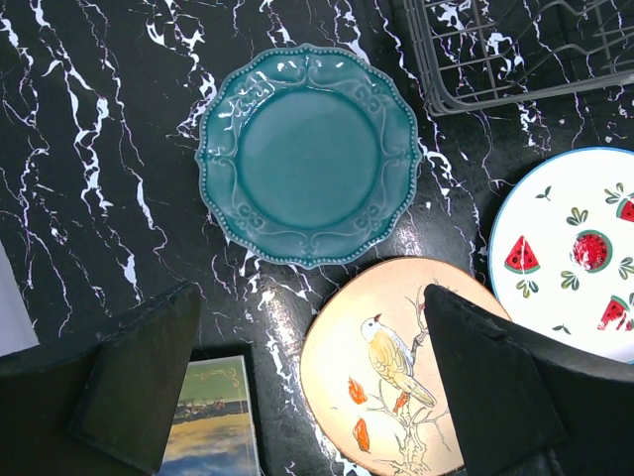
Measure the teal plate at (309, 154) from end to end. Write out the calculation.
Physical size ≈ 20.3 cm
Edge pixels: (213, 100), (402, 213)
Apparent size = √((402 − 213)² + (213 − 100)²) = 220 px
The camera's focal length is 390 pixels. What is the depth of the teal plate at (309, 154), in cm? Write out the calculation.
Distance = focal length × physical size ÷ apparent size = 390 × 20.3 ÷ 220 = 36.0 cm
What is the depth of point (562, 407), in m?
0.067
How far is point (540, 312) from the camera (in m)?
0.368
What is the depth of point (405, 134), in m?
0.354
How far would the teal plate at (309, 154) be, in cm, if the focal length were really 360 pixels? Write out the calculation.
Distance = focal length × physical size ÷ apparent size = 360 × 20.3 ÷ 220 = 33.2 cm
